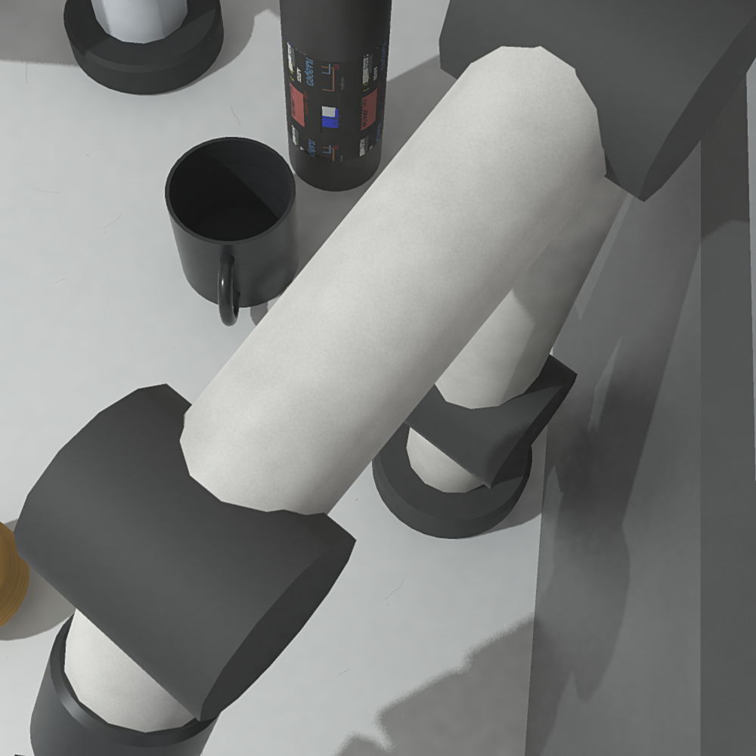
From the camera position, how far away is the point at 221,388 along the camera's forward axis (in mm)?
360

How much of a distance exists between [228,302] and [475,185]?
388mm

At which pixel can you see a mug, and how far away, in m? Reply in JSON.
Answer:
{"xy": [234, 209], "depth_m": 0.815}

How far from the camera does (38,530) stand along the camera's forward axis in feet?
1.160

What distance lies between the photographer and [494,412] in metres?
0.565

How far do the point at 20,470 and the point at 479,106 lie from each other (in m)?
0.493

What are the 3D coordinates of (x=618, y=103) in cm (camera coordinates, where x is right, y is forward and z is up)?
(8.0, 34.3, 9.1)

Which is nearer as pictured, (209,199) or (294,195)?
(294,195)

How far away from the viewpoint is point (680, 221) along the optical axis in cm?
45.1

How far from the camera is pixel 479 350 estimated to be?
1.702 ft

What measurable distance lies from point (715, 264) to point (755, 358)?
123.9cm

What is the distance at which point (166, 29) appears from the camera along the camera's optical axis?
0.841 m

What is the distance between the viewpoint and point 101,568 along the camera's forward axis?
343 millimetres

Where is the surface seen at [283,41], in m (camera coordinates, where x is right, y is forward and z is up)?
(-0.066, 0.714, 0.234)

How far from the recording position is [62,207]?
32.07 inches

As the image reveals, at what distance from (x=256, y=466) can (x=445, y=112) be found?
0.140 meters

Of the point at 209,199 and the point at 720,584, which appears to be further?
the point at 209,199

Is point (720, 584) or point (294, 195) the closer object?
point (720, 584)
